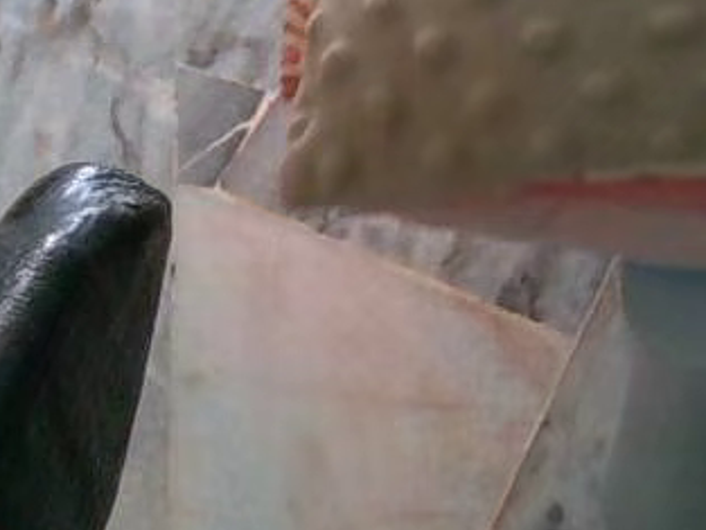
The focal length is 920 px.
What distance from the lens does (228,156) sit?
0.767 metres

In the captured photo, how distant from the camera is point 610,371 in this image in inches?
23.25

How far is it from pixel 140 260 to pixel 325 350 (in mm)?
571

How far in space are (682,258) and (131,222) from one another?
0.619ft

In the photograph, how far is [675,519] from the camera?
18.71 inches

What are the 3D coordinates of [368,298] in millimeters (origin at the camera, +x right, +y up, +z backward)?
(12, -24, -667)

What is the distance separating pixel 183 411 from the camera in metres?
0.676

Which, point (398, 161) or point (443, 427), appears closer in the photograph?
point (398, 161)

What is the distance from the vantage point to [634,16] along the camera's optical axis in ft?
0.618

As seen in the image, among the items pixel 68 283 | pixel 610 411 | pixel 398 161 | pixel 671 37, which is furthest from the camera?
pixel 610 411

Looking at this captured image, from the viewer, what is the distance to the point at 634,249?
24.0 centimetres

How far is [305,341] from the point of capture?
0.669 meters

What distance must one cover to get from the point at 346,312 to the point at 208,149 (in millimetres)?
207

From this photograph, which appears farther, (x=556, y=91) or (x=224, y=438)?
(x=224, y=438)

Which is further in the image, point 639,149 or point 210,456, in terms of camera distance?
point 210,456

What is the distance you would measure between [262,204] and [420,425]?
0.226 metres

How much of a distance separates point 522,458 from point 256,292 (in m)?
0.235

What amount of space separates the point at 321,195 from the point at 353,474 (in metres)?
0.412

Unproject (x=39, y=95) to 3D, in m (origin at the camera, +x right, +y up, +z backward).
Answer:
(-0.292, 0.159, -0.864)

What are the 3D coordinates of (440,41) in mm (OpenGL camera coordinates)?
(20, 51, -207)

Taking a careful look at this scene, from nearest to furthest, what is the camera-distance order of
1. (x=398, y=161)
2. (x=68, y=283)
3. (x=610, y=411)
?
1. (x=68, y=283)
2. (x=398, y=161)
3. (x=610, y=411)

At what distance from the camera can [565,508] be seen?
0.563m

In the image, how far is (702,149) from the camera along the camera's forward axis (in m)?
0.193
